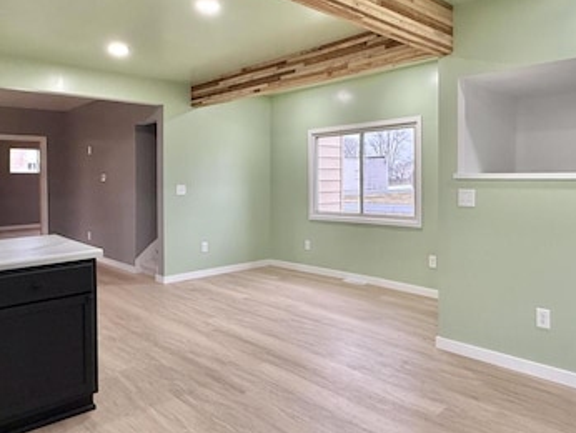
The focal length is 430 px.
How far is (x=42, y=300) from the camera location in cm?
244

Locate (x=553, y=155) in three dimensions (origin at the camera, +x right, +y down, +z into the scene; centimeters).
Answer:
(218, -50, 338)

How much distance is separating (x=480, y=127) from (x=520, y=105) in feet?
2.11

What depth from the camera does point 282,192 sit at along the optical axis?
6.67 m

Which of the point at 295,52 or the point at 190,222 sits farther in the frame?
the point at 190,222

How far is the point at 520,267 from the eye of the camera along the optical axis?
9.47 ft

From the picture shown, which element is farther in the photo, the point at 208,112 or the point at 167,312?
the point at 208,112

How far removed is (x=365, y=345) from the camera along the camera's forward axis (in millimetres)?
3505

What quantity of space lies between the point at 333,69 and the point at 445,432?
3062 mm

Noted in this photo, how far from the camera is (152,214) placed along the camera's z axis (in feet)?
22.3

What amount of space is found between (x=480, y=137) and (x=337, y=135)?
9.18 feet

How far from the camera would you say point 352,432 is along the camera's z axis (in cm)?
231

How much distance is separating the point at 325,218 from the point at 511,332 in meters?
3.32

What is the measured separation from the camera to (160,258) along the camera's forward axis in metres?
5.90

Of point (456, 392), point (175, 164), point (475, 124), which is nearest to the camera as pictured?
point (456, 392)

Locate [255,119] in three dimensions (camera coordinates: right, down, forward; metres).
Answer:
(-0.46, -1.49, 6.54)

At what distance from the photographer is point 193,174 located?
596 cm

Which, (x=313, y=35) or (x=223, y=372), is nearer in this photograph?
(x=223, y=372)

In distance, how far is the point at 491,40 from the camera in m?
2.89

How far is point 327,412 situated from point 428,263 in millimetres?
2805

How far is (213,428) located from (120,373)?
3.45ft

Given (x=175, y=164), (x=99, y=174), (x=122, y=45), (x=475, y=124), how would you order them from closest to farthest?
(x=475, y=124), (x=122, y=45), (x=175, y=164), (x=99, y=174)

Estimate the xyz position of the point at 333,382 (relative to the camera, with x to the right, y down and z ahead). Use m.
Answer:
(0.31, 1.07, 2.89)
